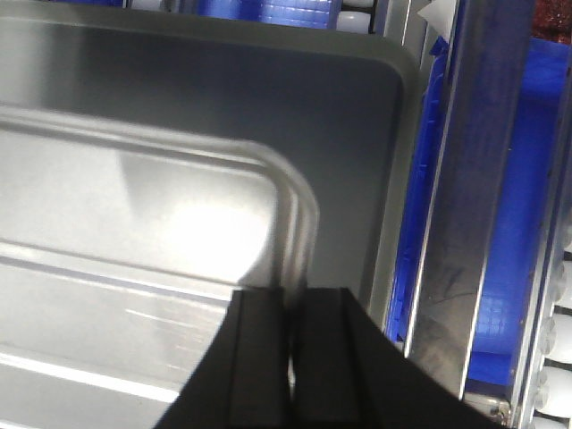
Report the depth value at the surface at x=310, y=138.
The depth is 29.9 centimetres.
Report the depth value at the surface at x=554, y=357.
The depth is 26.1 centimetres.
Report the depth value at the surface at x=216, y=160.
The depth is 14.5 centimetres.
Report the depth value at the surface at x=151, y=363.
The depth is 18.5 centimetres.
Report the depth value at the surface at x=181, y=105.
The depth is 31.3 centimetres.
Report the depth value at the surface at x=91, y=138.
The depth is 14.9 centimetres.
